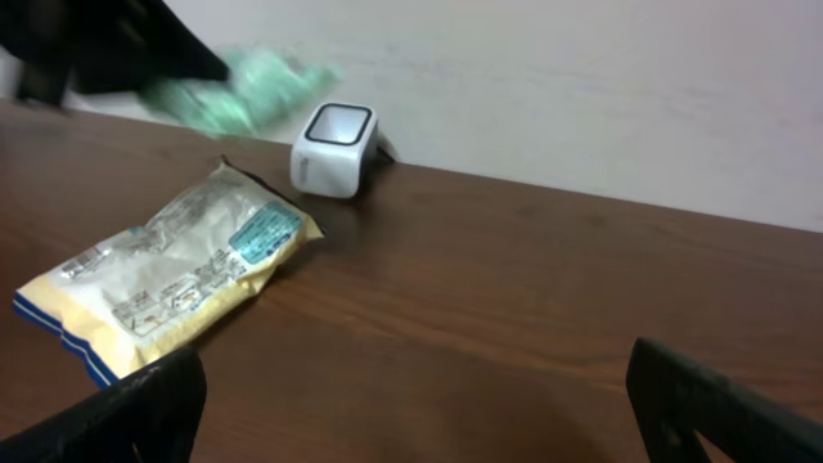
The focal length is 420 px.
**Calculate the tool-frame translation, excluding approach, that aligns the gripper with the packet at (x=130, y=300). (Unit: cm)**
Move the gripper 19.1 cm to the left and 9.1 cm down.

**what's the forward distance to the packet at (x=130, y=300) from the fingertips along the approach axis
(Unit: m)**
That'd be 0.165 m.

